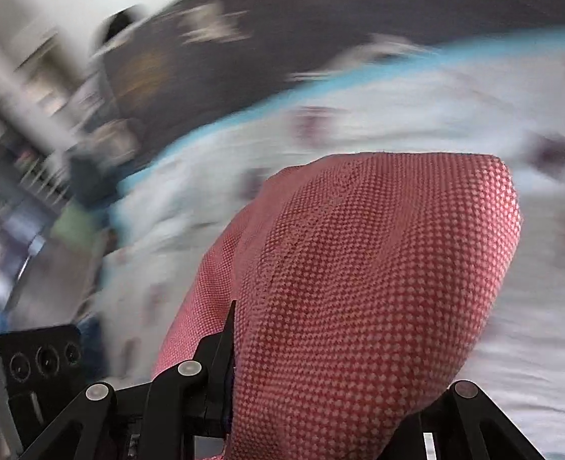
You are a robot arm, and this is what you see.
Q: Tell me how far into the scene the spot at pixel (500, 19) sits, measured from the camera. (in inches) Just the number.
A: 13.1
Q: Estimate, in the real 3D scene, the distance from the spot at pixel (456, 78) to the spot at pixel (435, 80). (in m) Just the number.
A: 0.036
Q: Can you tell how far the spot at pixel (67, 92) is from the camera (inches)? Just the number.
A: 91.2
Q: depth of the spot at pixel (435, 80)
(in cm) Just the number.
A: 41.2
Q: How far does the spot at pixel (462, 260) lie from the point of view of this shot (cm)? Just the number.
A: 6.2
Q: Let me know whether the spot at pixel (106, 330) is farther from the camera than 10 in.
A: Yes
